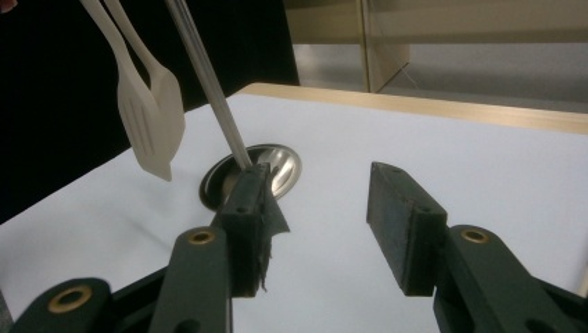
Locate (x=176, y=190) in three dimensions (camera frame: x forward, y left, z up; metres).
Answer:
(0.429, 0.165, -0.033)

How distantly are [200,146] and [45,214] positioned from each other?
25.1 centimetres

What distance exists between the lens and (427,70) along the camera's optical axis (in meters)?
2.00

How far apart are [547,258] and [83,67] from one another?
979mm

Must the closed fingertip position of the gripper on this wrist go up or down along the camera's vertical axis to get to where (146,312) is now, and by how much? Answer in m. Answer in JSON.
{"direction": "down", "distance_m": 0.022}

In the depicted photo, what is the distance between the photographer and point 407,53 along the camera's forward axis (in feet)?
6.93

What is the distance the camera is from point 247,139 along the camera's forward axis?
1.632 ft

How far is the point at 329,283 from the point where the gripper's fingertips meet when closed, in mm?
180

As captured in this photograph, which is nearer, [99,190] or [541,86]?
[99,190]

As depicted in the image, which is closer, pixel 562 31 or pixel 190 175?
pixel 190 175

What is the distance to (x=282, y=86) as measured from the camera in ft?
2.24

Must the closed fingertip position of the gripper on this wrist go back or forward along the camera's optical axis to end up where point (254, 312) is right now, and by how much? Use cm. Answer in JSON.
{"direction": "forward", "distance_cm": 14.6}

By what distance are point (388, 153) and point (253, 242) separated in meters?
0.34

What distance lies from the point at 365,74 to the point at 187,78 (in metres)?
1.17

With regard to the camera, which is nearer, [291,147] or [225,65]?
[291,147]

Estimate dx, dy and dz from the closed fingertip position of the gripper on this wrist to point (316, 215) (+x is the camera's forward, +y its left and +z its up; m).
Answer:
(0.219, -0.018, -0.044)

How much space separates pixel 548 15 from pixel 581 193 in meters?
1.35

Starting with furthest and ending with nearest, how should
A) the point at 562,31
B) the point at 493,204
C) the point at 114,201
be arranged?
the point at 562,31 > the point at 114,201 > the point at 493,204

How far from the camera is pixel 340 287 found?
259 millimetres

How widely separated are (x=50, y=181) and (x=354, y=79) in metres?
1.86

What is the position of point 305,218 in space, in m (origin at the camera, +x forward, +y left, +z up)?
(0.332, -0.014, -0.056)

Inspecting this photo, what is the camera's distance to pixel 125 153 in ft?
1.83

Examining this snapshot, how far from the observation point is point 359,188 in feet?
1.15

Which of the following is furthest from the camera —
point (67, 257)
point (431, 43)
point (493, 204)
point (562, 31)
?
point (431, 43)

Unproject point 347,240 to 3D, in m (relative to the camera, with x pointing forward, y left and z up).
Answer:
(0.297, -0.054, -0.072)

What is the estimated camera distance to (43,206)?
18.65 inches

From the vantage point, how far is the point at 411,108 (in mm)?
486
